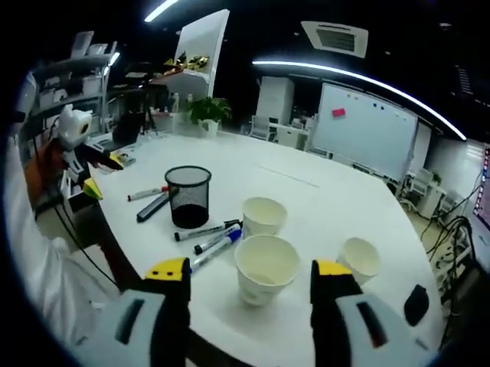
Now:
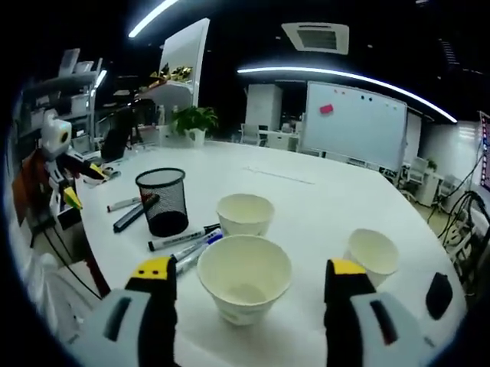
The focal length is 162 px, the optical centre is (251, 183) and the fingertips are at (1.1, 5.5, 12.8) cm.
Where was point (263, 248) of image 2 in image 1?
[279, 246]
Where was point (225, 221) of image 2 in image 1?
[248, 221]
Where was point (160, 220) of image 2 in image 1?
[182, 212]
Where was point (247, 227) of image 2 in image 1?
[267, 228]
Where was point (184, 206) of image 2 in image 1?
[206, 201]
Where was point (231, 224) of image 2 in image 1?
[253, 224]
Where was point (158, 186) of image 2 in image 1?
[187, 185]
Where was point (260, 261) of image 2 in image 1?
[275, 255]
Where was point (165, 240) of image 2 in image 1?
[190, 232]
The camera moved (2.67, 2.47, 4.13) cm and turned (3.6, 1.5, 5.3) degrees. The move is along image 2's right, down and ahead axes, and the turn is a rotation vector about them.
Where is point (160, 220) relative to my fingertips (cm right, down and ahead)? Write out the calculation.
Match in image 1: (182, 212)
Lens distortion: too large to triangulate
Depth ≈ 22.5 cm
Right of the camera ≈ -14.7 cm
Down from the camera ≈ 5.9 cm
Offset = (right, down, depth) − fingertips = (-14.7, 5.9, 22.5) − (1.1, 5.5, 12.8) = (-15.8, 0.4, 9.7) cm
Between the fingers? no
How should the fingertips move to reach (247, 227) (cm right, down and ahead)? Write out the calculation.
Match in image 1: (267, 228)
Lens distortion: small
Corrected for the turn = (267, 228) rotated by (-3.6, -1.5, -5.3) degrees = (268, 238)
Disparity in x = 268 − 247 = 21 px
Pixels from centre = 268 − 251 = 17 px
Depth = (focal length × move right − pixels from centre × move ahead) / disparity = (162 × 2.67 − 17 × 4.13) / 21 = (432.54 − 70.21) / 21 = 362.33 / 21 = 17.3 cm
Right of the camera = (x − centre x) × depth / focal length = (247 − 251) × 17.3 / 162 = -0.4 cm
Down from the camera = (y − centre y) × depth / focal length = (227 − 183) × 17.3 / 162 = 4.7 cm
Offset = (right, down, depth) − fingertips = (-0.4, 4.7, 17.3) − (1.1, 5.5, 12.8) = (-1.5, -0.8, 4.5) cm
Between the fingers? no
